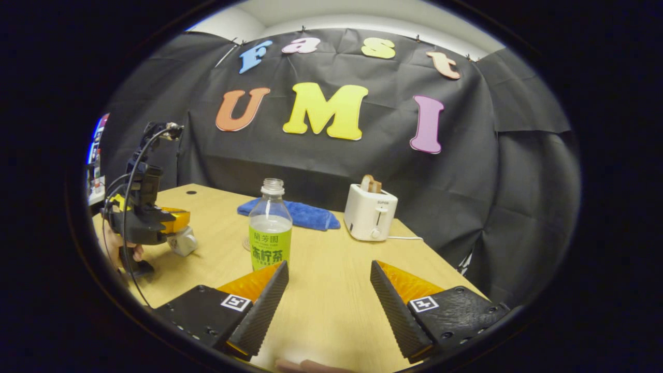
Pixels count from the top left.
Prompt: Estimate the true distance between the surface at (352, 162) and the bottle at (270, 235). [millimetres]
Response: The surface at (352, 162) and the bottle at (270, 235) sit about 533 millimeters from each other.

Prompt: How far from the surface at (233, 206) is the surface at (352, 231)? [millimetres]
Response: In the real scene, the surface at (352, 231) and the surface at (233, 206) are separated by 460 millimeters, point to point.

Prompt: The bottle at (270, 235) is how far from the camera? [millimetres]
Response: The distance from the camera to the bottle at (270, 235) is 204 millimeters.

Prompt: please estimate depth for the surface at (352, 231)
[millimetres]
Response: In this image, the depth of the surface at (352, 231) is roughly 498 millimeters.

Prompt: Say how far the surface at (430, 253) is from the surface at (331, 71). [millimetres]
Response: The surface at (331, 71) lies at a distance from the surface at (430, 253) of about 982 millimeters.

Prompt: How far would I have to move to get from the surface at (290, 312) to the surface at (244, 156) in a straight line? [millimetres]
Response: Straight-line distance, the surface at (290, 312) to the surface at (244, 156): 777 millimeters.

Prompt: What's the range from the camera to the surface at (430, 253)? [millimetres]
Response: The surface at (430, 253) appears at a camera distance of 420 millimeters.

